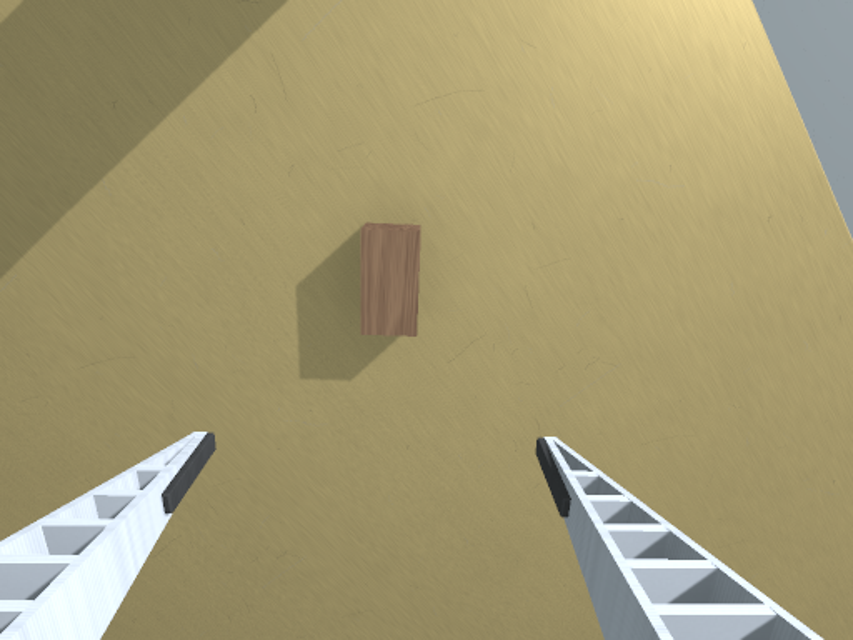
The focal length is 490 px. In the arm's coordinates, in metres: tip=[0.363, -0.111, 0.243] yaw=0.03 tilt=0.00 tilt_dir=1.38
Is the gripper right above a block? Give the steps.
Block: at (390, 279)
Spot straight below the gripper: (397, 292)
Offset right in the image ≈ -0.005 m
Offset up in the image ≈ 0.008 m
Image right, in the arm's axes = (cos(yaw), sin(yaw)) = (cos(0.03), sin(0.03)) = (1.000, 0.030)
Image up, in the arm's axes = (-sin(yaw), cos(yaw)) = (-0.030, 1.000)
Move = offset right × image right + offset up × image up = -0.005 × (1.000, 0.030) + 0.008 × (-0.030, 1.000) = (-0.005, 0.008) m
Goal = tip + move = (0.363, -0.111) + (-0.005, 0.008) = (0.358, -0.103) m
Length of the move = √((-0.005)² + 0.008²) = 0.009 m
Lined up (within 0.02 m)? 0.009 < 0.02, so yes
